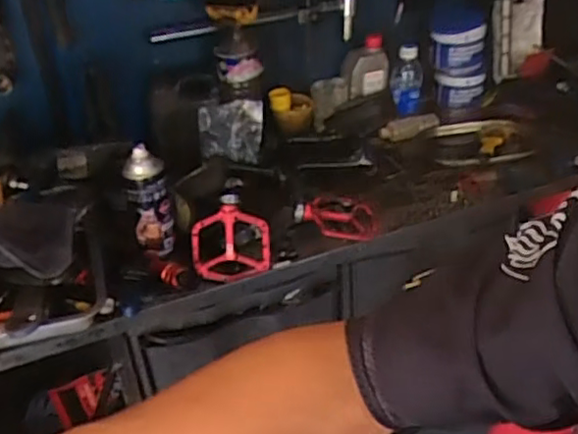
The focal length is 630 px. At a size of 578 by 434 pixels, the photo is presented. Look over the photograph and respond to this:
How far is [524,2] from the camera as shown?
1331 millimetres

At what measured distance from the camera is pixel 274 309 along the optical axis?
961mm

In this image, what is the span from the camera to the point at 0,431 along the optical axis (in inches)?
54.03

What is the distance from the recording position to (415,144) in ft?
4.059

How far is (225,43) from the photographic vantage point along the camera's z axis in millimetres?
1107

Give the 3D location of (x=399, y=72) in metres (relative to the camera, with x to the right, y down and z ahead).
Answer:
(0.212, -0.278, 1.260)

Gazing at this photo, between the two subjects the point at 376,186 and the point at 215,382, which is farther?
the point at 376,186

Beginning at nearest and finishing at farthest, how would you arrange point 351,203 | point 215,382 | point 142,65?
point 215,382, point 351,203, point 142,65

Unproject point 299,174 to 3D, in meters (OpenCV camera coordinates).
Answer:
(0.017, -0.072, 1.094)

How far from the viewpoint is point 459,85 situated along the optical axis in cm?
133.6

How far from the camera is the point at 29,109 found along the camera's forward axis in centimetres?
103.4

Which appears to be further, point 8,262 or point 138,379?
point 138,379

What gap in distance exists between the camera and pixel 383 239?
973mm

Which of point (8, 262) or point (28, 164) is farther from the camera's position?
point (28, 164)

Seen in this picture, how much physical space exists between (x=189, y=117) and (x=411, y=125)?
433mm

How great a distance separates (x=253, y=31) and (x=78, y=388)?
910 millimetres

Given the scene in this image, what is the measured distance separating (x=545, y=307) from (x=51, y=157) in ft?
3.199

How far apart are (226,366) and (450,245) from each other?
2.428 feet

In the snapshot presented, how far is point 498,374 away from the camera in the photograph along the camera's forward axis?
312 mm

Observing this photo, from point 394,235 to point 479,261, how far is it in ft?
0.579

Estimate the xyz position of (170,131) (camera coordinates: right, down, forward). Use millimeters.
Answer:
(-221, -159, 1169)

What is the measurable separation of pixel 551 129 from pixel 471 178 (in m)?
0.204

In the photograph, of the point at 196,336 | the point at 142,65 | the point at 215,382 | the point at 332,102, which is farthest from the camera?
the point at 332,102
